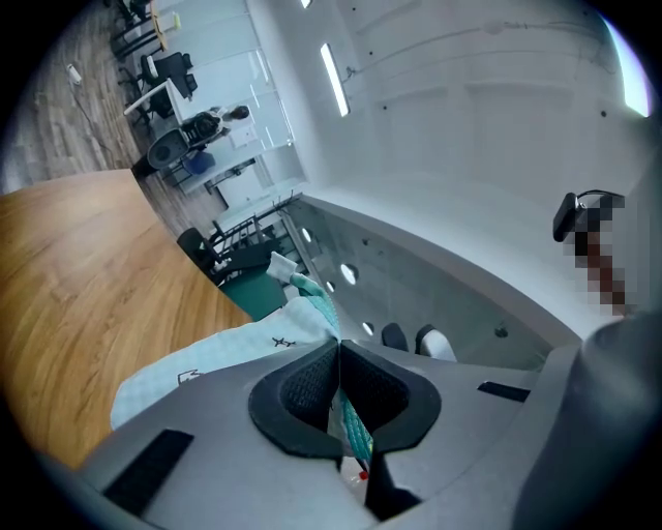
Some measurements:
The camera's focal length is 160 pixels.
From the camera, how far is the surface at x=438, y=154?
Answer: About 202 centimetres from the camera.
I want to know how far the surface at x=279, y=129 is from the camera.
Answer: 255 centimetres from the camera.
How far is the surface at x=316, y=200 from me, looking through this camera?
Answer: About 290 centimetres.
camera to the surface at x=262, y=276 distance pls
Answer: Somewhere near 138 centimetres.
